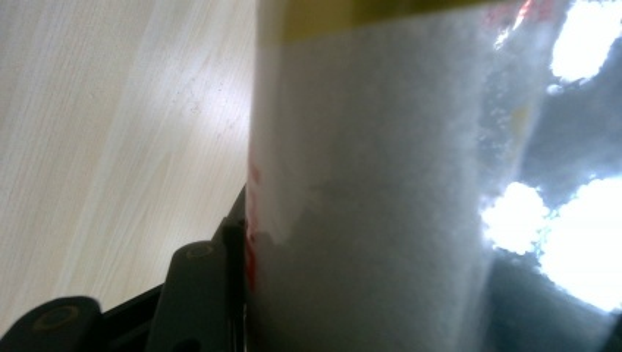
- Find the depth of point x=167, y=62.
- Maybe 0.231 metres.
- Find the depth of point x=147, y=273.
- Maybe 0.310 metres.
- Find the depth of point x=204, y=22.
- Maybe 0.254 metres.
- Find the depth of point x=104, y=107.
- Maybe 0.195 metres.
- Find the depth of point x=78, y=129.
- Maybe 0.184 metres.
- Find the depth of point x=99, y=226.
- Maybe 0.227 metres.
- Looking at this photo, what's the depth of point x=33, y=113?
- Roughly 0.157 metres.
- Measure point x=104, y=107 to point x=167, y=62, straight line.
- 0.059 metres or so.
